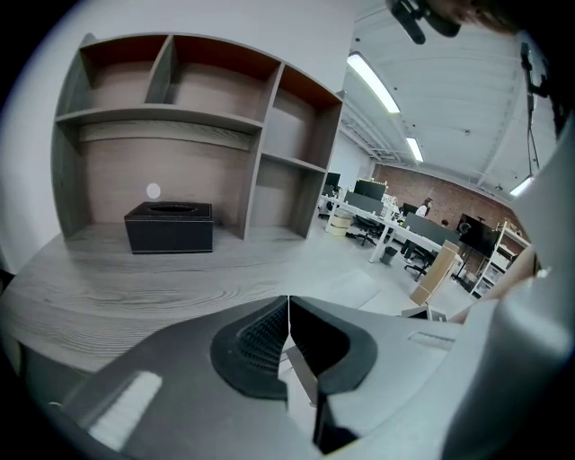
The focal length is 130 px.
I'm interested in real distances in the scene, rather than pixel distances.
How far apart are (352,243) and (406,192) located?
3.151 metres

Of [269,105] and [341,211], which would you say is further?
[341,211]

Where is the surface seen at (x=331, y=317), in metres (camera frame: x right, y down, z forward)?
(0.028, 0.053, 0.071)

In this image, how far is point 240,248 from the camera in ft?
1.214

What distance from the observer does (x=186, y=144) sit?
1.024ft

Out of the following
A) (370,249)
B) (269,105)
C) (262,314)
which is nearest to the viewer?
(262,314)

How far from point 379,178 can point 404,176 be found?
3.121 feet

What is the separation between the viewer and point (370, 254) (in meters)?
2.441

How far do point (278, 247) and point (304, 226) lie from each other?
175 mm

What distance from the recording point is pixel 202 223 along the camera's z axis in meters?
0.273

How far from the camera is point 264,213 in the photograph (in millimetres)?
549

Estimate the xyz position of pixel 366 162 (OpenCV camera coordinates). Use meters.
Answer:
(2.965, -2.517, 4.320)

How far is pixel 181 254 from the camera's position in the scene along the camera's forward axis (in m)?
0.274

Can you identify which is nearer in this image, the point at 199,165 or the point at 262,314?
the point at 262,314

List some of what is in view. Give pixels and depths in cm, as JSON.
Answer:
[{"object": "black box", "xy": [169, 226], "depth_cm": 23.7}]

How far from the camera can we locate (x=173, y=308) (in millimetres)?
156

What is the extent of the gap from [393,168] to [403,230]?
153.04 inches

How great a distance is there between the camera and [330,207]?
414.2cm
